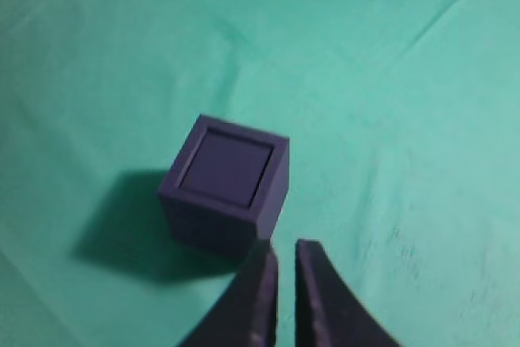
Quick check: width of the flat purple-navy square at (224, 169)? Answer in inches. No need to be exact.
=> 2 in
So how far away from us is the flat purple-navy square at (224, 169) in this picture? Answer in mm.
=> 384 mm
